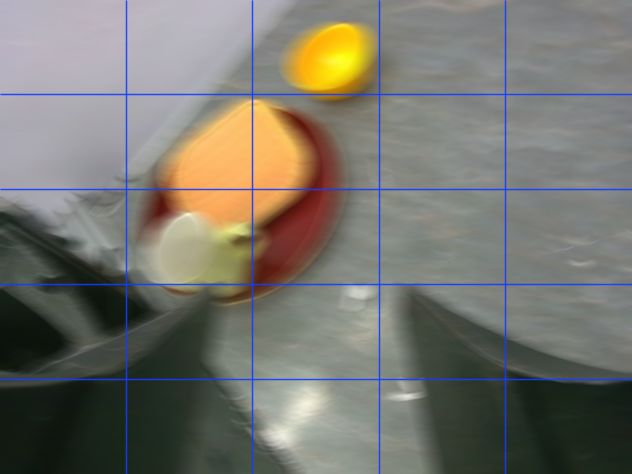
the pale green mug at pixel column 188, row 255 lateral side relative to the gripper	left
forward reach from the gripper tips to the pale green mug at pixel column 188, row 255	7.0 inches
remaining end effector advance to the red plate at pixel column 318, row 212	10.5 inches
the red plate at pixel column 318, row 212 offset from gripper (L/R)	right 0.4 inches
